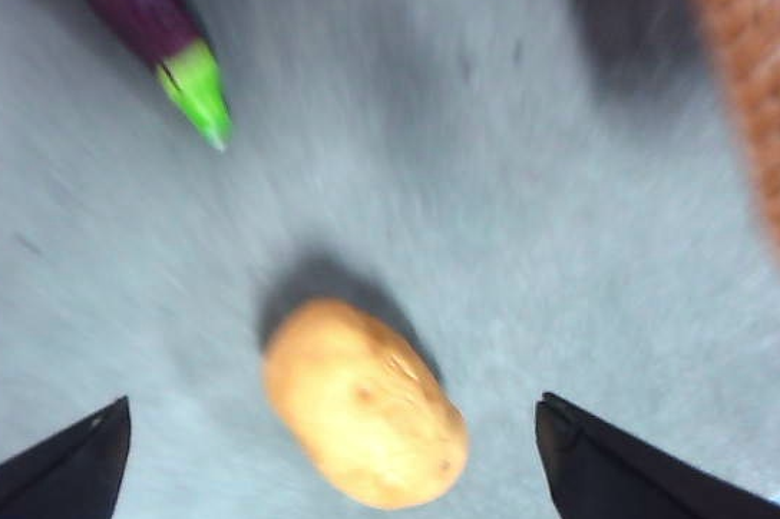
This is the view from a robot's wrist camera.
Operator: how far forward must the claw go to be level with the large tan-brown oval potato at column 364, row 403
In cm, please. Digits only.
Robot: 8.9
Operator: Is the large tan-brown oval potato at column 364, row 403 sitting left or right of the fingertips?
Robot: right
